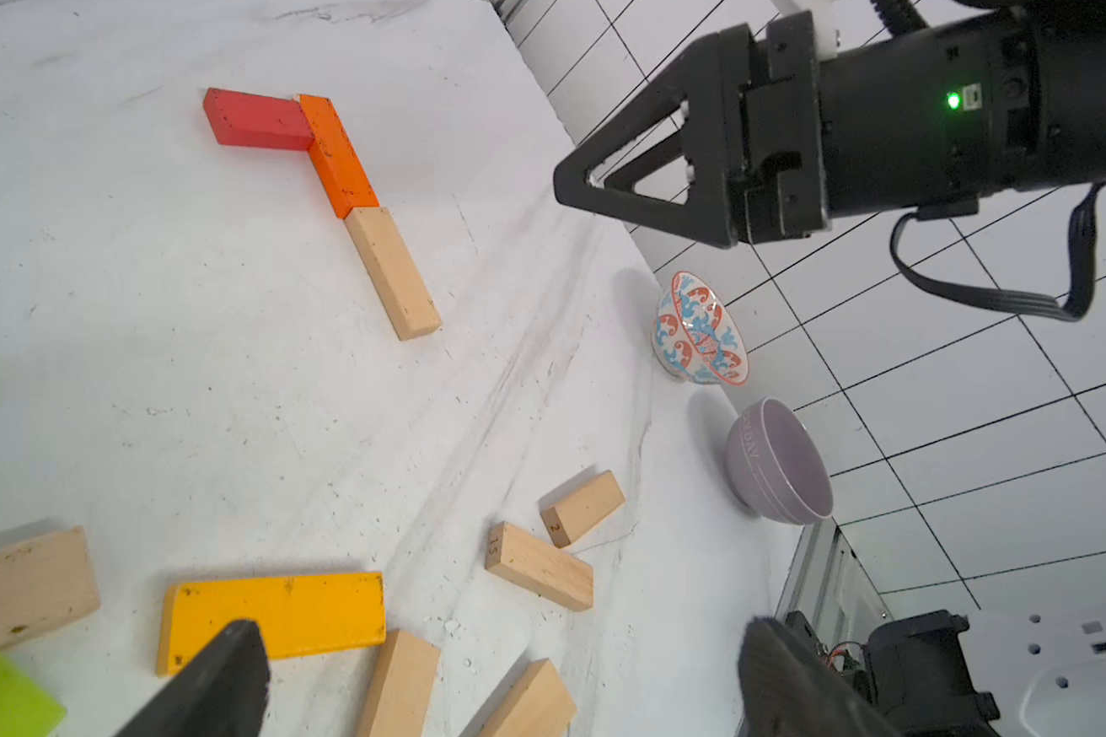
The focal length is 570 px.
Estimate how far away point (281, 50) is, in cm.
42.5
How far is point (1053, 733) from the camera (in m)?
0.317
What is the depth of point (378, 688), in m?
0.253
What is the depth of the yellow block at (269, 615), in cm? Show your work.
Physical size ≈ 9.1 cm
Edges: (162, 631), (383, 600)
Size in the image = √((383 − 162)² + (631 − 600)²) = 223 px
Distance from the camera = focal length × physical size ÷ size in the image = 570 × 9.1 ÷ 223 = 23.3 cm
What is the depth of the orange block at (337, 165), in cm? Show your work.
Physical size ≈ 8.7 cm
Edges: (305, 94), (356, 206)
Size in the image = √((356 − 305)² + (206 − 94)²) = 123 px
Distance from the camera = focal length × physical size ÷ size in the image = 570 × 8.7 ÷ 123 = 40.3 cm
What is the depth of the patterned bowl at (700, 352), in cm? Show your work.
Physical size ≈ 10.0 cm
Edges: (663, 293), (725, 383)
Size in the image = √((725 − 663)² + (383 − 293)²) = 109 px
Distance from the camera = focal length × physical size ÷ size in the image = 570 × 10.0 ÷ 109 = 52.3 cm
